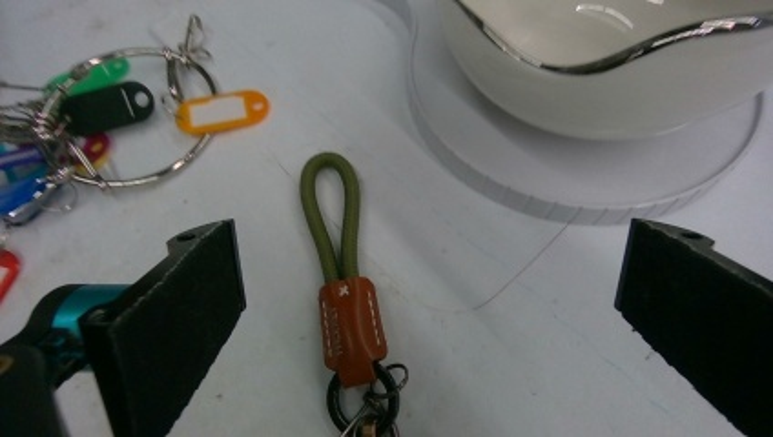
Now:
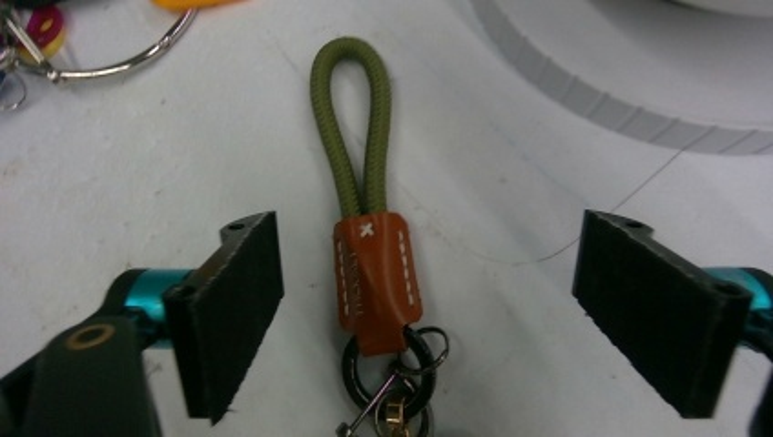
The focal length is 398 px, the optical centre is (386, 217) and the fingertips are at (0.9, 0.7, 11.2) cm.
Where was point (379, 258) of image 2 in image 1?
[353, 311]
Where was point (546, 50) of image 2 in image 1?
[465, 159]
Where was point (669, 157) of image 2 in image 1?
[561, 228]
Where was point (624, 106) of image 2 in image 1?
[521, 195]
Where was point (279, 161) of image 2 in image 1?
[276, 243]
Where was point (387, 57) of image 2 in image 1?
[356, 165]
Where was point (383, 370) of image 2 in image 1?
[360, 400]
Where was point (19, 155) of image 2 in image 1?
[65, 246]
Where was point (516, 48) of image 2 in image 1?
[447, 157]
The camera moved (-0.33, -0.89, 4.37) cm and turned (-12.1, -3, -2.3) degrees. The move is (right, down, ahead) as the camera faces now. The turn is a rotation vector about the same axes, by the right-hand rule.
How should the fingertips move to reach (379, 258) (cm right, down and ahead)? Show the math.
Match in image 1: (353, 311)
Lens distortion: small
With the camera's turn undone = (353, 311) rotated by (12.1, 3, 2.3) degrees = (373, 224)
Disparity in y = 224 - 258 = -34 px
Pixels from centre = 224 - 217 = 7 px
Depth = (focal length · move down - pixels from centre · move ahead) / disparity = (398 · (-0.89) - 7 · 4.37) / (-34) = (-354.22 - 30.59) / (-34) = -384.81 / (-34) = 11.3 cm
Right of the camera = (x - centre x) · depth / focal length = (379 - 386) · 11.3 / 398 = -0.2 cm
Down from the camera = (y - centre y) · depth / focal length = (258 - 217) · 11.3 / 398 = 1.2 cm
Offset = (right, down, depth) - fingertips = (-0.2, 1.2, 11.3) - (0.9, 0.7, 11.2) = (-1.1, 0.5, 0.1) cm
Would the fingertips close on that exact spot? yes
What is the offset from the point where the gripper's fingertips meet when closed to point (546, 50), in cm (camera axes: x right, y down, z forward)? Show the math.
Match in image 1: (465, 159)
Lens distortion: small
With the camera's turn undone = (465, 159) rotated by (12.1, 3, 2.3) degrees = (496, 72)
Disparity in x = 496 - 546 = -50 px
Pixels from centre = 496 - 386 = 110 px
Depth = (focal length · move right - pixels from centre · move ahead) / disparity = (398 · (-0.33) - 110 · 4.37) / (-50) = (-131.34 - 480.7) / (-50) = -612.04 / (-50) = 12.2 cm
Right of the camera = (x - centre x) · depth / focal length = (546 - 386) · 12.2 / 398 = 4.9 cm
Down from the camera = (y - centre y) · depth / focal length = (50 - 217) · 12.2 / 398 = -5.1 cm
Offset = (right, down, depth) - fingertips = (4.9, -5.1, 12.2) - (0.9, 0.7, 11.2) = (4.0, -5.8, 1.0) cm
Would the fingertips close on that exact spot? no
